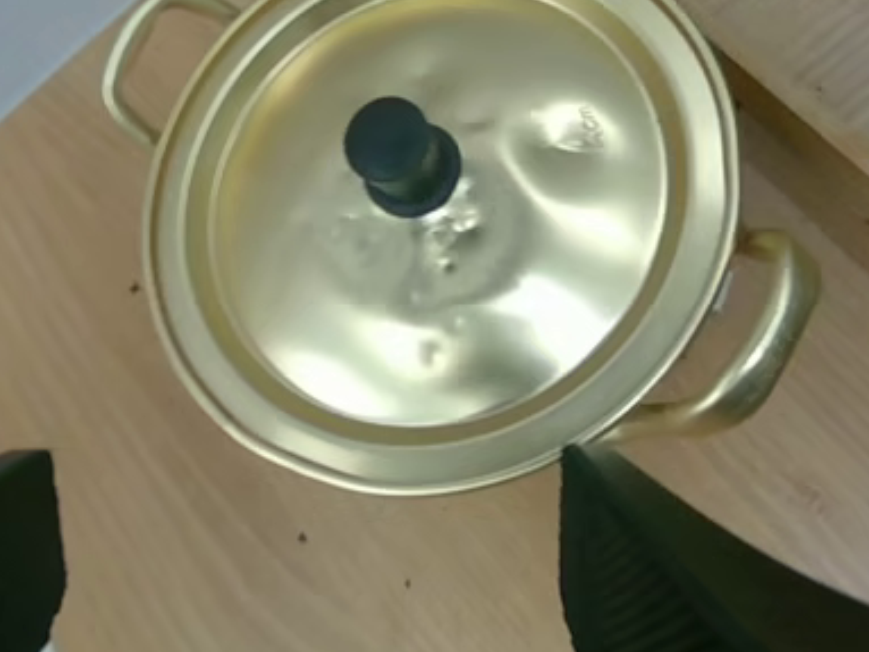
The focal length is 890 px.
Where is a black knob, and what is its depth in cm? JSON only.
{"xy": [402, 153], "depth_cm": 22.0}
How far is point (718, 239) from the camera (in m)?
0.215
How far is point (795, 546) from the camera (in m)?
0.258
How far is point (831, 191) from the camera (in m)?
0.283
